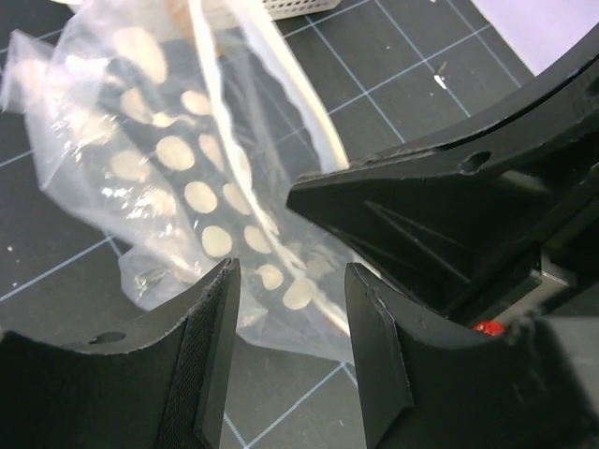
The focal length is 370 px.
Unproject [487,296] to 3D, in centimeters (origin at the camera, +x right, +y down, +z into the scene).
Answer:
(6.1, 2.3, 11.9)

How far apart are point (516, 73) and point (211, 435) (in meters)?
0.571

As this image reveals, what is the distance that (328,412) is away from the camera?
324mm

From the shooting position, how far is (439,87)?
0.456 metres

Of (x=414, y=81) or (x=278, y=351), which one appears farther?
(x=414, y=81)

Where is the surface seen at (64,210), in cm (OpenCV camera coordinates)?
(-20.9, -1.4, 32.2)

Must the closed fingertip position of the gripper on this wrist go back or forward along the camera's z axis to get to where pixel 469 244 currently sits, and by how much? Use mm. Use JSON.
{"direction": "back", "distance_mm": 24}

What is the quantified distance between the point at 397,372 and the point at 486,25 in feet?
1.904

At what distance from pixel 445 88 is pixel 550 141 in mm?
417

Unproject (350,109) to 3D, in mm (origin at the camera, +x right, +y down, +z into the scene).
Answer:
(57, -133, 417)

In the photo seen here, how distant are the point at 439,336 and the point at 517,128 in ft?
0.213

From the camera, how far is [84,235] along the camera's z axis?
12.62 inches

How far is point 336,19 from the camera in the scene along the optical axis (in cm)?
44.9

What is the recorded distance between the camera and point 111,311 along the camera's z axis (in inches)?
12.17

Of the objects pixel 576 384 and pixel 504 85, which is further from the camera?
pixel 504 85

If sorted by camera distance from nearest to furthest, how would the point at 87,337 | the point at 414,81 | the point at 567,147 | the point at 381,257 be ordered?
the point at 567,147, the point at 381,257, the point at 87,337, the point at 414,81

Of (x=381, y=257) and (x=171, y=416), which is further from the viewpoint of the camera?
(x=381, y=257)

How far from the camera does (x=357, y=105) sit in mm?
422

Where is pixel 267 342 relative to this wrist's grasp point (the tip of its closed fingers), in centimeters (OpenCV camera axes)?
(-2.6, 8.5, 17.5)

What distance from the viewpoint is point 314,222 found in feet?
0.524

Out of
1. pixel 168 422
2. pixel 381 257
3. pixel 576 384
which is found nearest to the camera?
pixel 576 384

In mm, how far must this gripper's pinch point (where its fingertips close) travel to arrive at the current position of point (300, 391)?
217

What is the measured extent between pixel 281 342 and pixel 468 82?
0.397 meters

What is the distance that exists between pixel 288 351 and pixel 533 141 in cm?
28.2

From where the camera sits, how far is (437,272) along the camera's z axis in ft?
0.451

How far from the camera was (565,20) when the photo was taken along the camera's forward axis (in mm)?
478

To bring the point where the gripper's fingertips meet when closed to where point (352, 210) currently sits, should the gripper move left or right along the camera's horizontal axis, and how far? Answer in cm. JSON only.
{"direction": "right", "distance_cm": 2.4}
